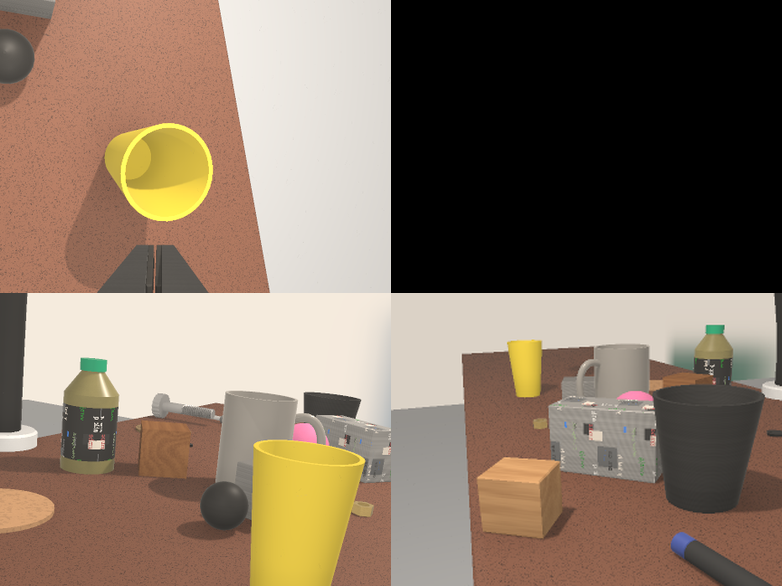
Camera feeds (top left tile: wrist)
Query: The cup near [161, 170] closer than 30 cm to the fingertips? Return a boolean.
Result: true
Query: Side of the ball with respect to the end effector: left or right? Tell me briefly.
Result: Going by the photo, left.
Query: Work out how far the ball is from the camera's viewpoint. Tell me briefly.
Result: 27.8 cm or so.
